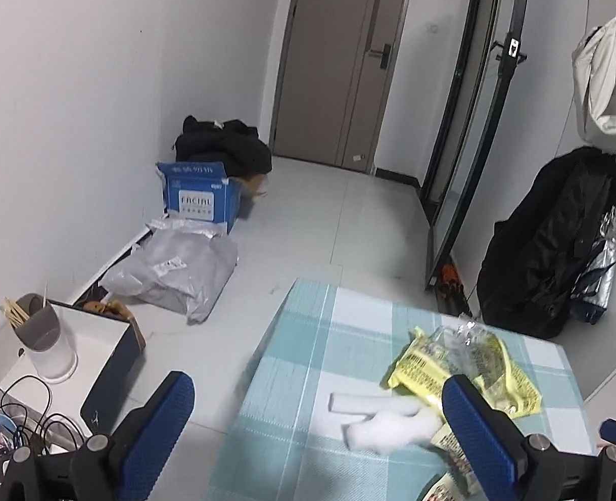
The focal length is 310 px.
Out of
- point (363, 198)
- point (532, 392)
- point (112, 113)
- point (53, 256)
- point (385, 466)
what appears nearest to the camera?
point (385, 466)

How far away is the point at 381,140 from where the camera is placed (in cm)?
226.7

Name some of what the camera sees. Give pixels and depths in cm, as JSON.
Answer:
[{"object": "grey mailer bag", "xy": [175, 277], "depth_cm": 79.9}, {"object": "blue carton", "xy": [197, 196], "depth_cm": 116.5}, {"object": "black garment", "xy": [543, 246], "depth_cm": 44.1}, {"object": "grey door", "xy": [342, 53], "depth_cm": 197.1}]

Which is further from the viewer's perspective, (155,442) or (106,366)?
(106,366)

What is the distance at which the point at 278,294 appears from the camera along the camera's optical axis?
1008mm

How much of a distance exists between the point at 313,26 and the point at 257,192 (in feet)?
4.62

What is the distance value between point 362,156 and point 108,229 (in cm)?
195.5

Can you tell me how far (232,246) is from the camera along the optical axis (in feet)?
3.48

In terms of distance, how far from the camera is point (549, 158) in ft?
2.04

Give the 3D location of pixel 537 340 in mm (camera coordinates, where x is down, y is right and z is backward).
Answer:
(122, 342, -355)

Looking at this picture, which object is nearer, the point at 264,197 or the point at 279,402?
the point at 279,402

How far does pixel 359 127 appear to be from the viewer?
2.25 meters

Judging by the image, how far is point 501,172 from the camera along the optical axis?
0.89 metres

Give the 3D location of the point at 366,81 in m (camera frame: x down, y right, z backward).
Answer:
(-1.271, 0.416, -2.051)

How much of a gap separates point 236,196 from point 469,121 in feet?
3.78

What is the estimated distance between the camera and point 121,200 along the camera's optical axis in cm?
89.5

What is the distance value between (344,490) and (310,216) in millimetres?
1411

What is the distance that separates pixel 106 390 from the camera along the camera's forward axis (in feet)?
1.46
